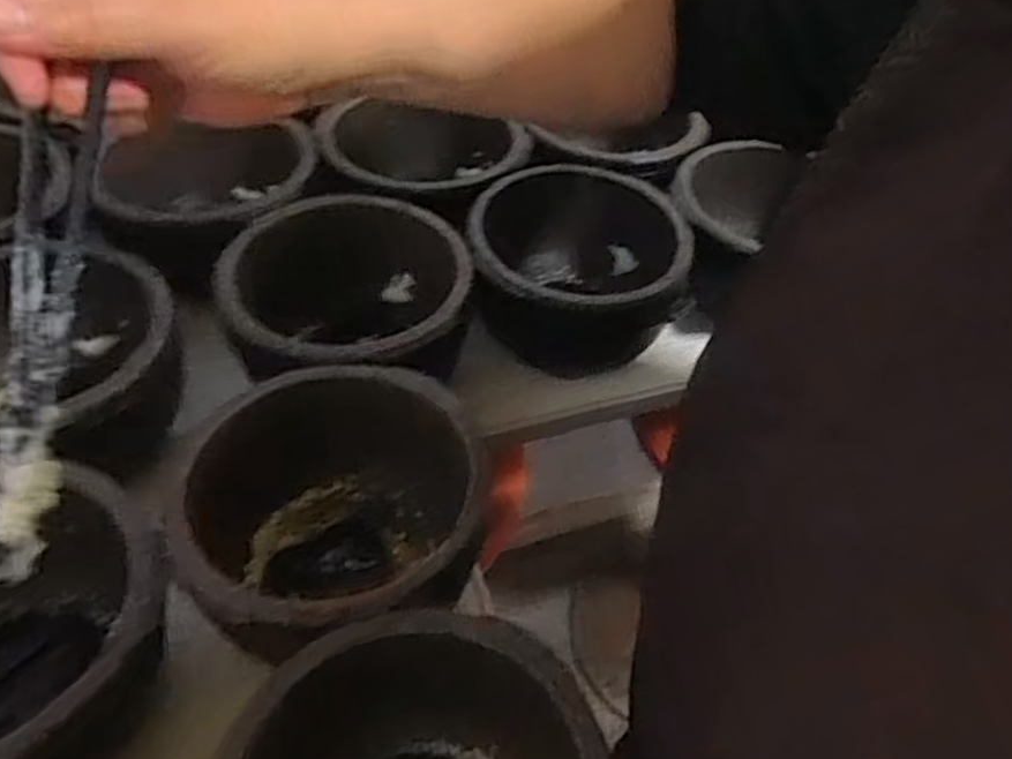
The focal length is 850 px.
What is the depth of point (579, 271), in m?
0.542
